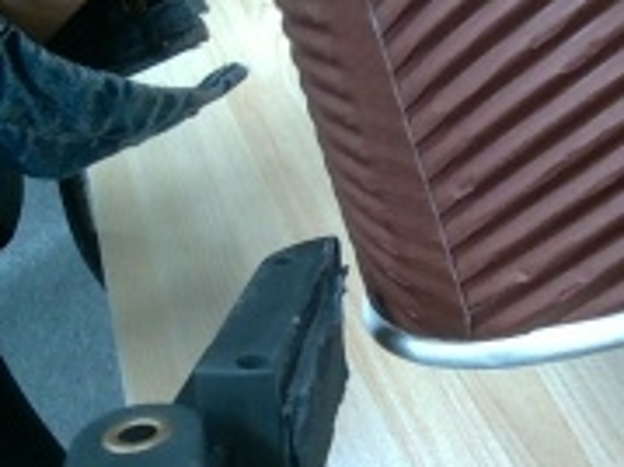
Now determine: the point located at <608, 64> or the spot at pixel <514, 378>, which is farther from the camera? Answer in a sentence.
Of the point located at <608, 64> and the spot at pixel <514, 378>, the one with the larger depth is the spot at pixel <514, 378>.
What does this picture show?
A gripper jaw is next to a ribbed, cup-like object with a shiny rim on a wooden surface, with some fabric at the left.
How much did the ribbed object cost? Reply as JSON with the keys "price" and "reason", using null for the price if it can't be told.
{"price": null, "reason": "The photo doesn't show what the object cost, so I can't tell."}
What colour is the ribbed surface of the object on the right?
Reddish brown
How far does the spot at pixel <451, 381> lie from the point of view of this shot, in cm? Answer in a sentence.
Measured from the camera, the spot at pixel <451, 381> is 23.8 centimeters away.
